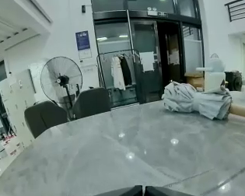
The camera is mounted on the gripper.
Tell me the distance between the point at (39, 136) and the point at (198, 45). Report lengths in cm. 472.8
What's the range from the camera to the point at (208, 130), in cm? 21.8
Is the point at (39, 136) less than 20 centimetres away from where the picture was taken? nope
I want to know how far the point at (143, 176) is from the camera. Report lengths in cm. 14.0
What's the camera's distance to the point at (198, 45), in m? 3.562
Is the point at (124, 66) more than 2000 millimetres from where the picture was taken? yep
